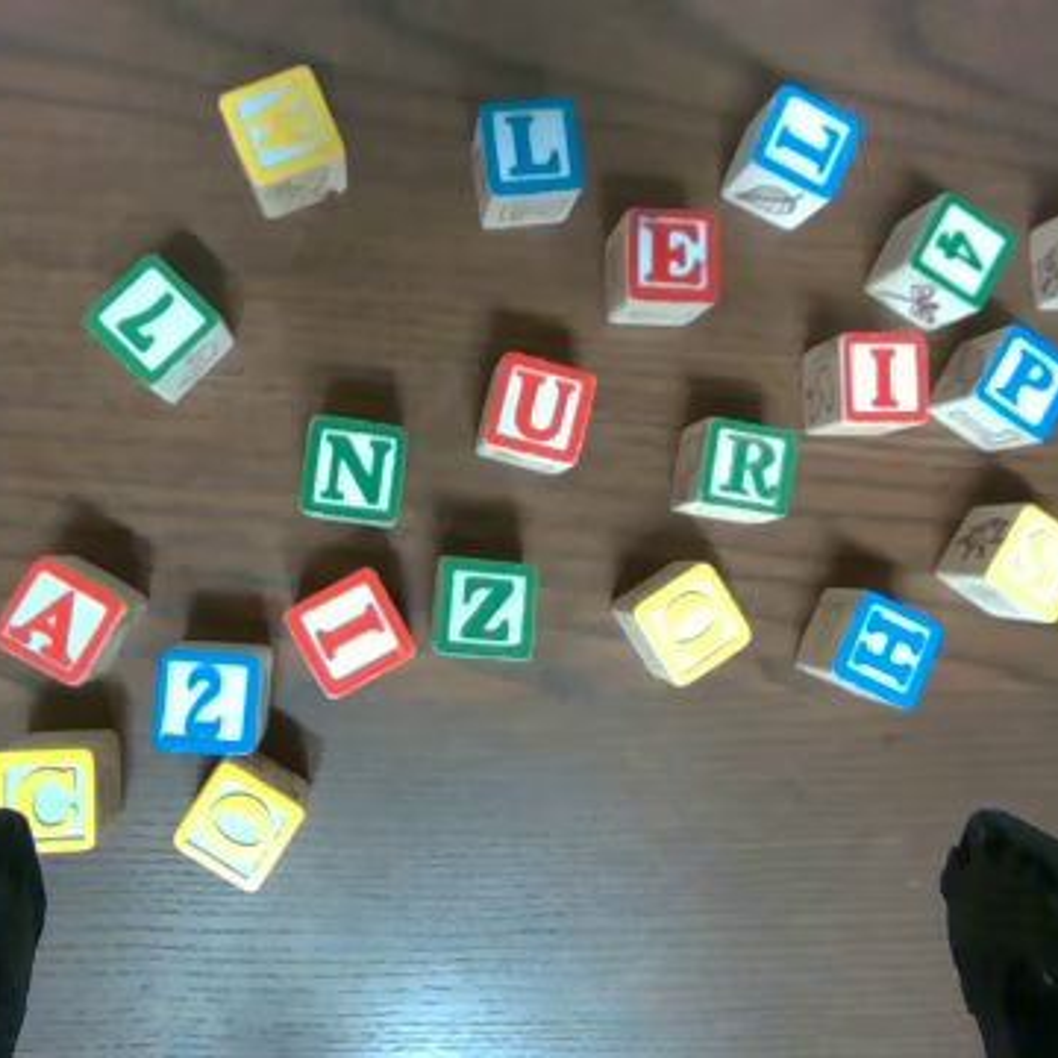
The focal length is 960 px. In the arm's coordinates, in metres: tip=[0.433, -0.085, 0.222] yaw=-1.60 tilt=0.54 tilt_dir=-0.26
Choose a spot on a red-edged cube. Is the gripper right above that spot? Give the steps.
Red-edged cube: at (345, 621)
Where the gripper would land: (390, 674)
Error right in the image ≈ -0.015 m
Error up in the image ≈ 0.019 m
Image right, in the arm's axes = (cos(yaw), sin(yaw)) = (cos(-1.60), sin(-1.60)) = (-0.029, -1.000)
Image up, in the arm's axes = (-sin(yaw), cos(yaw)) = (1.000, -0.029)
Move = error right × image right + error up × image up = -0.015 × (-0.029, -1.000) + 0.019 × (1.000, -0.029) = (0.019, 0.014) m
Target = tip + move = (0.433, -0.085) + (0.019, 0.014) = (0.452, -0.071) m
Distance to move = √(0.019² + 0.014²) = 0.024 m
Lined up (within 0.02 m)? 0.024 ≥ 0.02, so no
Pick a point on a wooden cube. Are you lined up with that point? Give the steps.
Wooden cube: at (677, 612)
Where the gripper would land: (390, 674)
Error right in the image ≈ 0.088 m
Error up in the image ≈ 0.022 m
Image right, in the arm's axes = (cos(yaw), sin(yaw)) = (cos(-1.60), sin(-1.60)) = (-0.029, -1.000)
Image up, in the arm's axes = (-sin(yaw), cos(yaw)) = (1.000, -0.029)
Move = error right × image right + error up × image up = 0.088 × (-0.029, -1.000) + 0.022 × (1.000, -0.029) = (0.019, -0.089) m
Target = tip + move = (0.433, -0.085) + (0.019, -0.089) = (0.452, -0.174) m
Distance to move = √(0.019² + (-0.089)²) = 0.091 m
Lined up (within 0.02 m)? 0.091 ≥ 0.02, so no
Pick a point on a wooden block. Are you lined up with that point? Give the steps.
Wooden block: at (789, 166)
Where the gripper would land: (390, 674)
Error right in the image ≈ 0.124 m
Error up in the image ≈ 0.167 m
Image right, in the arm's axes = (cos(yaw), sin(yaw)) = (cos(-1.60), sin(-1.60)) = (-0.029, -1.000)
Image up, in the arm's axes = (-sin(yaw), cos(yaw)) = (1.000, -0.029)
Move = error right × image right + error up × image up = 0.124 × (-0.029, -1.000) + 0.167 × (1.000, -0.029) = (0.163, -0.129) m
Target = tip + move = (0.433, -0.085) + (0.163, -0.129) = (0.596, -0.214) m
Distance to move = √(0.163² + (-0.129)²) = 0.208 m
Lined up (within 0.02 m)? 0.208 ≥ 0.02, so no
